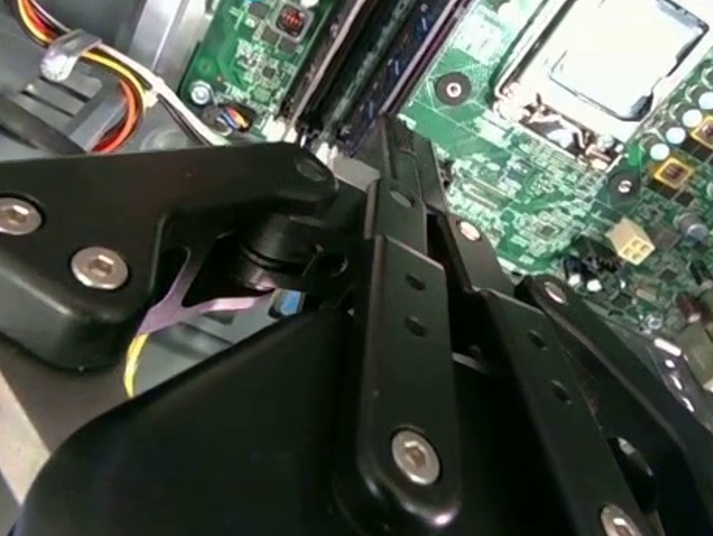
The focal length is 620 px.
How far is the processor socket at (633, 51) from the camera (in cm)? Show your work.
Actual span: about 5.2 cm
Endpoints: (545, 3), (683, 79)
Span in pixels = sqrt((683 - 545)^2 + (79 - 3)^2) = 158 px
Distance from the camera = focal length * actual span / span in pixels = 620 * 5.2 / 158 = 20.4 cm
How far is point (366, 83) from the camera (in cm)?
20.2
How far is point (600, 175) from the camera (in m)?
0.22
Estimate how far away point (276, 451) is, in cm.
6.6
